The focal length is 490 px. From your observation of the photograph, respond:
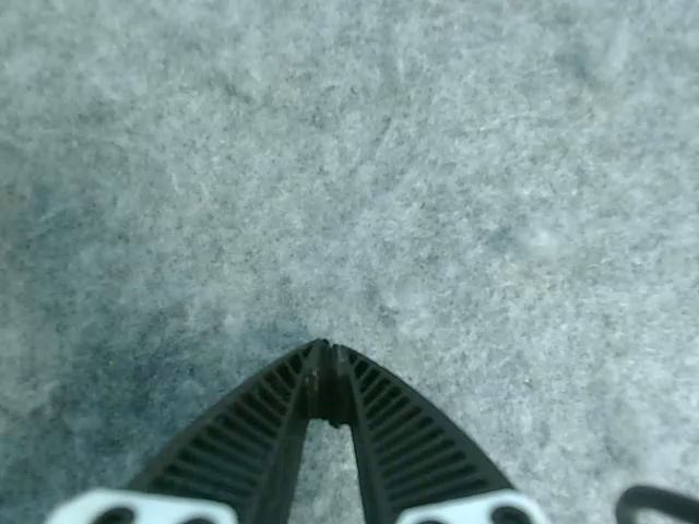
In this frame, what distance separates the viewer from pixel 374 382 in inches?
4.21

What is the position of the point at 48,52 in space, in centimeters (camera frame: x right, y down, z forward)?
(-9.7, -6.5, 15.4)

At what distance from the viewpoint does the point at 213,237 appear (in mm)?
143

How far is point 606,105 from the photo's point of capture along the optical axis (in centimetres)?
14.5

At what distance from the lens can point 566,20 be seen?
14.9 cm

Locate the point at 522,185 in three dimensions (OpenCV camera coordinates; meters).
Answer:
(0.047, -0.022, 0.142)

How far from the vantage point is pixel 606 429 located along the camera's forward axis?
0.130 m

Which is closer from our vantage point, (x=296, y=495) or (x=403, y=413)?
(x=403, y=413)

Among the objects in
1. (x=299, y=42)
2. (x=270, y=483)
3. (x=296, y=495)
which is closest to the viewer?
(x=270, y=483)

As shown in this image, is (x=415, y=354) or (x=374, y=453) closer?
(x=374, y=453)

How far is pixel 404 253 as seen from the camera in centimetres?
14.0

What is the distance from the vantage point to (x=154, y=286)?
14.1 centimetres

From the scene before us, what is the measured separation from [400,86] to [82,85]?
9.7 cm

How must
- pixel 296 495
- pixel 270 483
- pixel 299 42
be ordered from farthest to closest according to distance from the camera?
pixel 299 42, pixel 296 495, pixel 270 483

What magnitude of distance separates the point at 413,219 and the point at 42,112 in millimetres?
118

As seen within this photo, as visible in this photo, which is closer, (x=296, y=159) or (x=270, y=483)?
(x=270, y=483)

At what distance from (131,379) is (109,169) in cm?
6.2

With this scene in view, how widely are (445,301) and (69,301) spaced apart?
0.107 metres

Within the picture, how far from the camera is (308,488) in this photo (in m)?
0.131

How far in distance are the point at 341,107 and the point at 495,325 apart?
0.078 meters

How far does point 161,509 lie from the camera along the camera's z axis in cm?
7.2

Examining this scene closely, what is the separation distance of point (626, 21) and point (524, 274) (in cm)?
8.4

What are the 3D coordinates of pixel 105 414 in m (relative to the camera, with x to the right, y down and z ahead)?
(-0.070, 0.042, 0.136)
